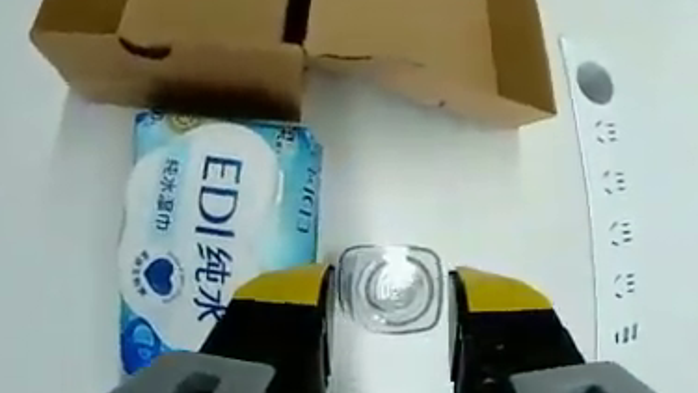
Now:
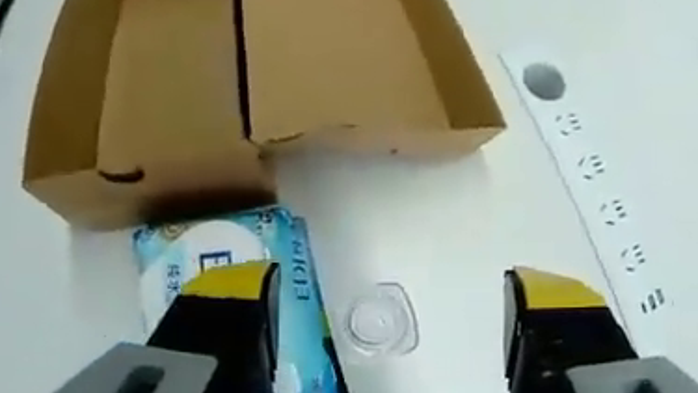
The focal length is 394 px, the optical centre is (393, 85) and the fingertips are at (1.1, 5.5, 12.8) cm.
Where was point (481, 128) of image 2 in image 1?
[530, 107]
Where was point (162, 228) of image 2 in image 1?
[171, 116]
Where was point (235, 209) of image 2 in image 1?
[256, 117]
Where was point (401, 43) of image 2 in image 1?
out of view
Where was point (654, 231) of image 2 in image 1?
[651, 264]
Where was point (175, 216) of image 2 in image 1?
[189, 108]
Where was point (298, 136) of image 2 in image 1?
[362, 59]
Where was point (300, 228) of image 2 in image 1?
[318, 155]
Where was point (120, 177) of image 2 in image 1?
[141, 50]
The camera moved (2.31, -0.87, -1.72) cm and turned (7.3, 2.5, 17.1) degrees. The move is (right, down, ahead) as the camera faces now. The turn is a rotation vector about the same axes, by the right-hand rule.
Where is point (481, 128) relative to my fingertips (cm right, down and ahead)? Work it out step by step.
In image 1: (530, 107)
Lens distortion: too large to triangulate
Estimated depth ≈ 23.4 cm
Right of the camera = (x - centre x) · depth / focal length = (481 - 393) · 23.4 / 394 = 5.2 cm
Down from the camera = (y - centre y) · depth / focal length = (128 - 85) · 23.4 / 394 = 2.6 cm
Offset = (right, down, depth) - fingertips = (5.2, 2.6, 23.4) - (1.1, 5.5, 12.8) = (4.1, -2.9, 10.6) cm
Is that point where the fingertips would close? no
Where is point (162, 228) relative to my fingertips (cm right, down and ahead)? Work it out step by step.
In image 1: (171, 116)
Lens distortion: too large to triangulate
Estimated depth ≈ 18.3 cm
Right of the camera ≈ -12.9 cm
Down from the camera ≈ 8.0 cm
Offset = (right, down, depth) - fingertips = (-12.9, 8.0, 18.3) - (1.1, 5.5, 12.8) = (-14.0, 2.5, 5.5) cm
Is that point where the fingertips would close? no
